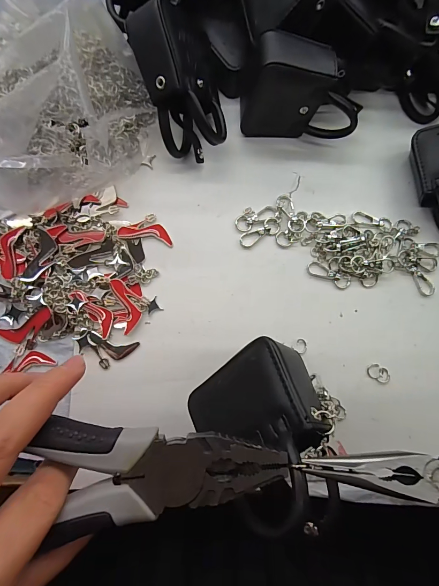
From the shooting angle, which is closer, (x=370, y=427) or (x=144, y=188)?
(x=370, y=427)

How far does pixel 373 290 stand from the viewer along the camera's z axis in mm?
285

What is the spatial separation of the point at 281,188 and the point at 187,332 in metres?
0.160

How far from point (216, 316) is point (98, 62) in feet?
0.807

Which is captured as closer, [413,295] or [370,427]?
[370,427]

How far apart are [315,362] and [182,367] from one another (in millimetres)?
114

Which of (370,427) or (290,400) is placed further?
(370,427)

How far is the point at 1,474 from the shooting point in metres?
0.119

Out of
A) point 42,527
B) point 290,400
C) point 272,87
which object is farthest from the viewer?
point 272,87

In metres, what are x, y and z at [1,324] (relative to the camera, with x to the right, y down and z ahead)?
(-0.178, 0.025, 0.258)

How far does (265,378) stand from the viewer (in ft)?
0.606

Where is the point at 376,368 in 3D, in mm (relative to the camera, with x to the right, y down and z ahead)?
(134, 65, 271)

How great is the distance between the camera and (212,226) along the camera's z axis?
0.941ft

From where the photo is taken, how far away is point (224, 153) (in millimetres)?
298

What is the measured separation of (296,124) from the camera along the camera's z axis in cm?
28.8

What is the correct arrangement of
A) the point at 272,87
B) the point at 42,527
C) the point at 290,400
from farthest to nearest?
the point at 272,87 > the point at 290,400 > the point at 42,527

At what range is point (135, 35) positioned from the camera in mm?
232

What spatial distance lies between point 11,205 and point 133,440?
0.236 m

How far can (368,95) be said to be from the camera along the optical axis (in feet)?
1.070

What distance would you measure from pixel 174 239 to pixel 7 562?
224 millimetres

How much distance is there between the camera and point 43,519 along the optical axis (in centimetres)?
12.3

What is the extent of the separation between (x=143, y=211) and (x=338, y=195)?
0.183 m

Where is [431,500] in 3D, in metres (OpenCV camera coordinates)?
(0.091, 0.089, 0.135)
